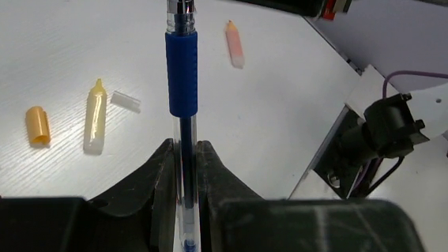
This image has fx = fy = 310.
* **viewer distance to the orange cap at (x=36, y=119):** 35 centimeters
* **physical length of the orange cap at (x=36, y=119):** 4 centimeters
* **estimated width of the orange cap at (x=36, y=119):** 2 centimeters
